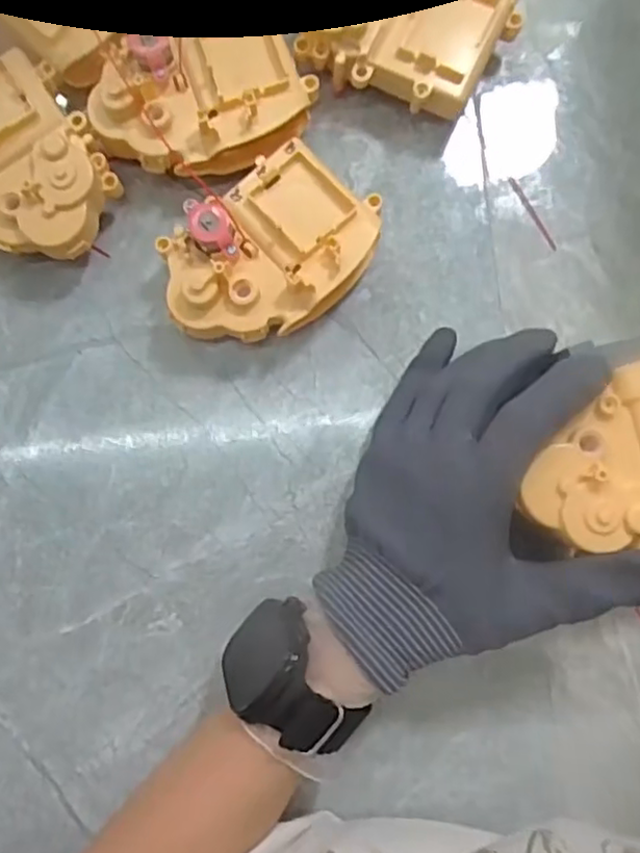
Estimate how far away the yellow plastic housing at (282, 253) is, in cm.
31.6
